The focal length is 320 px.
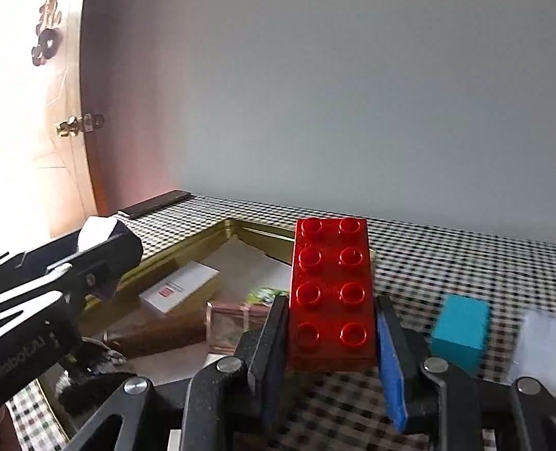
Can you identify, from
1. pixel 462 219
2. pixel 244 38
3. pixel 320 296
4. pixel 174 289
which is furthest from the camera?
pixel 244 38

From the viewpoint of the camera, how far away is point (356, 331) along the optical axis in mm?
100

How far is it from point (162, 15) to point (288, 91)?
0.45m

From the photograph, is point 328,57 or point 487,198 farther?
point 328,57

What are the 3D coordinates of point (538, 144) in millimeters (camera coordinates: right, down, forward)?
(357, -116, 317)

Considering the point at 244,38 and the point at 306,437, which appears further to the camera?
the point at 244,38

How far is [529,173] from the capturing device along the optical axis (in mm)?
338

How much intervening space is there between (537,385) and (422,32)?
0.47 m

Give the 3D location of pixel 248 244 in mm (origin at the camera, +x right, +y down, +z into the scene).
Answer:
(-36, 23, 384)

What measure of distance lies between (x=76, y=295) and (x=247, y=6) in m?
0.59

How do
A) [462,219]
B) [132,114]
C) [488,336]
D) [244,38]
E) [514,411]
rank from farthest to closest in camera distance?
1. [132,114]
2. [244,38]
3. [462,219]
4. [488,336]
5. [514,411]

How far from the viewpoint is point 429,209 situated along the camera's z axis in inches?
17.66

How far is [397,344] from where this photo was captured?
0.08 metres

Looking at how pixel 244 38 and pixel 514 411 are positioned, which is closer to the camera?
pixel 514 411

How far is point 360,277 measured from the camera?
0.11 metres

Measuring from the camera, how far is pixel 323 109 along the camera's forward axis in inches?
19.41

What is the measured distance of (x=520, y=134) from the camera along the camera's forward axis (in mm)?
329

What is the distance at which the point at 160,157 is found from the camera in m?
0.78

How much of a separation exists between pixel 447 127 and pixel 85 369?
0.50m

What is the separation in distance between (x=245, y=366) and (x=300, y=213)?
46.6 centimetres

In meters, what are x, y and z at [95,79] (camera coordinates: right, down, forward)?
(-0.606, -0.455, 0.809)

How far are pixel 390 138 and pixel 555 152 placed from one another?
25.9cm

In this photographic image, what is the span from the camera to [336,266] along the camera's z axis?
0.12 metres
